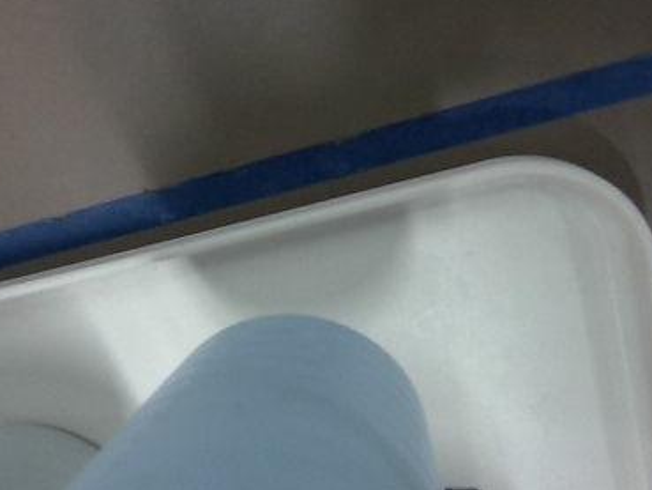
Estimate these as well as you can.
Need to know if the spot at <175, 245> is further from the camera than the spot at <221, 363>.
=> Yes
the spot at <285, 71> further from lens than the spot at <454, 423>
=> No
Tell me the distance from the viewpoint to the spot at <6, 482>. I need it in inches. Round it. Tell me briefly.
=> It's about 9 in away.
Range to the spot at <4, 181>? I need it in inches. Round it. Tell me briefly.
=> 8 in.
How far back from the lens is the spot at <20, 345>? I need it in inches. Round it. Tell me briefly.
=> 9 in or so.
